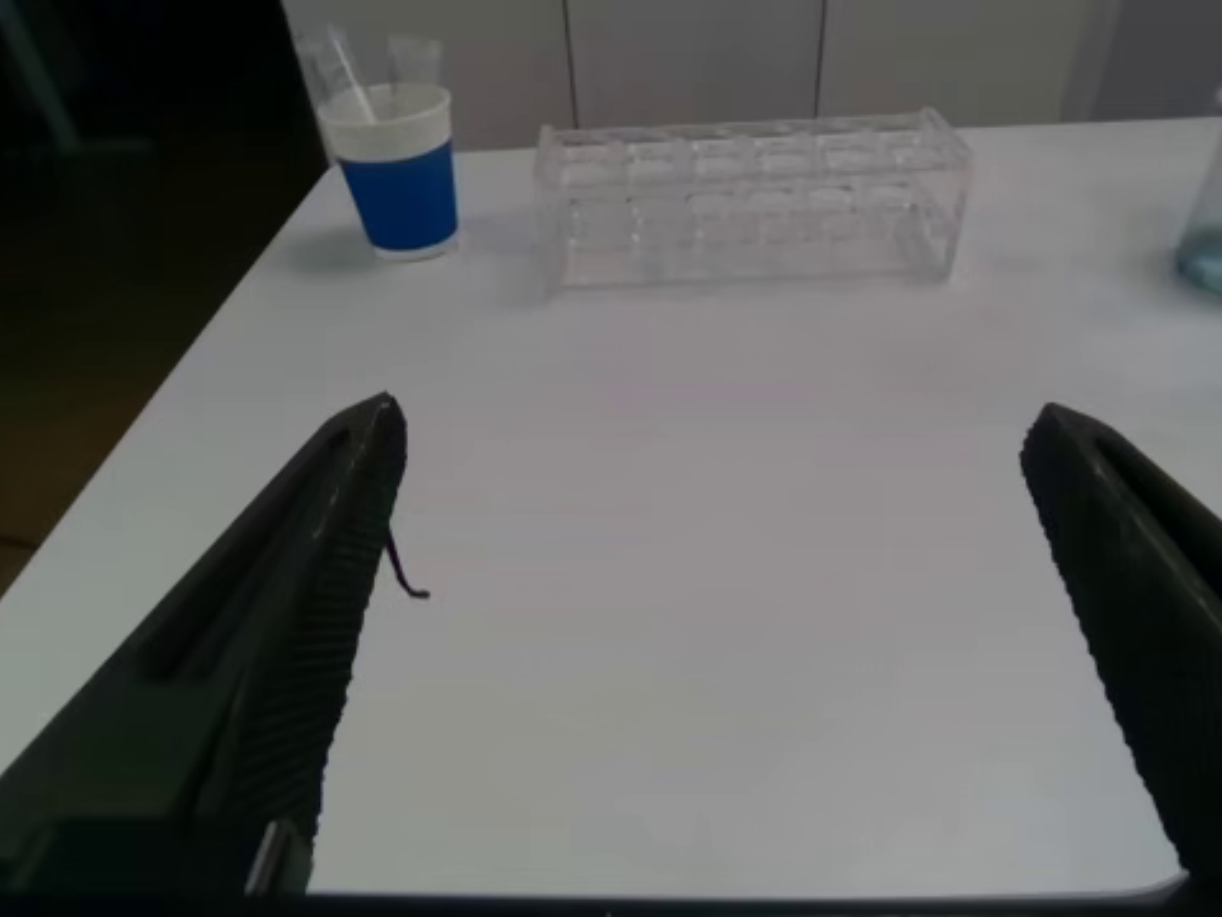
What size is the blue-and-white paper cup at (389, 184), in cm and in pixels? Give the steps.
Real span: about 10.7 cm
Edge pixels: (383, 84), (394, 259)
Span in the image = sqrt((394 - 383)^2 + (259 - 84)^2) = 175 px
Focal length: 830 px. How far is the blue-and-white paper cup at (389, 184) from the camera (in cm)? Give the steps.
Depth = focal length * real span / span in the image = 830 * 10.7 / 175 = 50.7 cm
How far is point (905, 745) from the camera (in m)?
0.264
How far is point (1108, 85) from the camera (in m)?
1.247
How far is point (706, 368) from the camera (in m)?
0.427
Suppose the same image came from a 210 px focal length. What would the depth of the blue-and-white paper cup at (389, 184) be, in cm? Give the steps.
Depth = focal length * real span / span in the image = 210 * 10.7 / 175 = 12.8 cm
